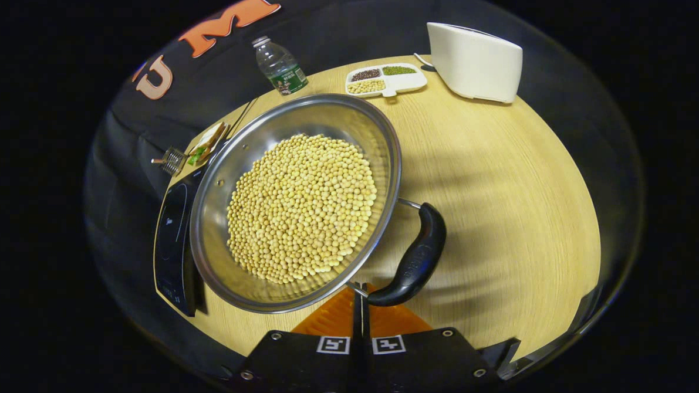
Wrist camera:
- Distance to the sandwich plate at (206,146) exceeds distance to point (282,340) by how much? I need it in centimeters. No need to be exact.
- 33 cm.
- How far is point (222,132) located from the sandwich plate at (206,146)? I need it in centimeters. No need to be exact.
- 6 cm.
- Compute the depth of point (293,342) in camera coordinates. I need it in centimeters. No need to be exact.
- 5 cm.
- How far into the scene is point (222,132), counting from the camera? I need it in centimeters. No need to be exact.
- 41 cm.
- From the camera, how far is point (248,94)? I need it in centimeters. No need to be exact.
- 53 cm.
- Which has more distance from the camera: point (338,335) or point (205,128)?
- Point (205,128).
